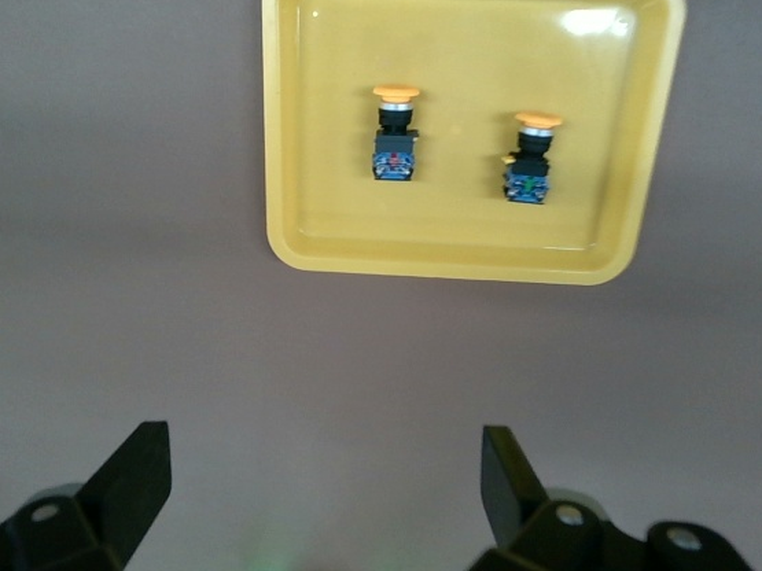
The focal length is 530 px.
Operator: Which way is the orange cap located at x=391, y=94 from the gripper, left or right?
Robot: Right
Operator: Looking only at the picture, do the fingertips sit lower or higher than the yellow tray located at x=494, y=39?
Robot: Lower
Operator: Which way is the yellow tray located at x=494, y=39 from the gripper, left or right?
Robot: Right
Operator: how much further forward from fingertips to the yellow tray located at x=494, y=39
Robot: 309 mm
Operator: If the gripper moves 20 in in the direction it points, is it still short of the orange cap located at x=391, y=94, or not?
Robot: No
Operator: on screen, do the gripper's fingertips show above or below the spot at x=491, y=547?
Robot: Above
